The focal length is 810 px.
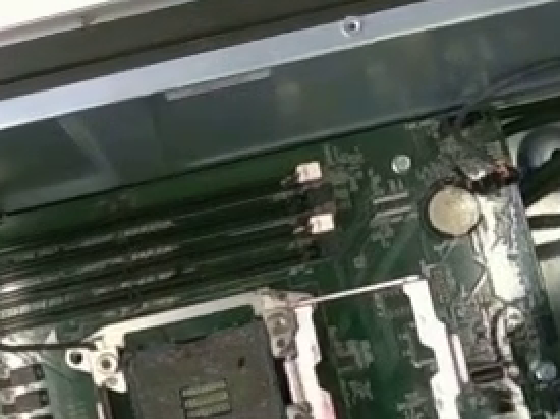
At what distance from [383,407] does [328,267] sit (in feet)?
0.197

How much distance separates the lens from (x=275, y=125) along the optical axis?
0.294m

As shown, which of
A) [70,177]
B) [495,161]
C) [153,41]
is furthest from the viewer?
[495,161]

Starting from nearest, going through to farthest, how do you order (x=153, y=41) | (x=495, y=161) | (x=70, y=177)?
(x=153, y=41), (x=70, y=177), (x=495, y=161)

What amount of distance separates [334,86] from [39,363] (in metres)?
0.161

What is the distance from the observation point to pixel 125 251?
32.2 cm

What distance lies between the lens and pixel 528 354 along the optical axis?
33.0 cm

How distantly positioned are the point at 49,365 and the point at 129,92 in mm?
170

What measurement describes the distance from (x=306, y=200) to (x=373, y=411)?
0.089m

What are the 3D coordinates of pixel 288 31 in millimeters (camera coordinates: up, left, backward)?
(40, -2, -186)

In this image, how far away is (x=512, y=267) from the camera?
334 millimetres

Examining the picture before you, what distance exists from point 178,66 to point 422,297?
179mm

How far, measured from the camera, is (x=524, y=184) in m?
0.349

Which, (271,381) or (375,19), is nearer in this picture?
(375,19)

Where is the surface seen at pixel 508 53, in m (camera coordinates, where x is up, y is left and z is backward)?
(0.050, -0.074, -0.274)

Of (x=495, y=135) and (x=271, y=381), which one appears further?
(x=495, y=135)

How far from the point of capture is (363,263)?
33.0 centimetres

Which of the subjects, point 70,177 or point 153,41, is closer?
point 153,41

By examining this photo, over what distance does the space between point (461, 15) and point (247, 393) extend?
0.592 feet

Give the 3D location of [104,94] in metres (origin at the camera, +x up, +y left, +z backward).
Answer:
(0.026, 0.040, -0.182)

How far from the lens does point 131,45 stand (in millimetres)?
183

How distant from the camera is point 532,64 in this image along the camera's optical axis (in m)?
0.299

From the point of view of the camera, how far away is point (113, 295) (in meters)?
0.320
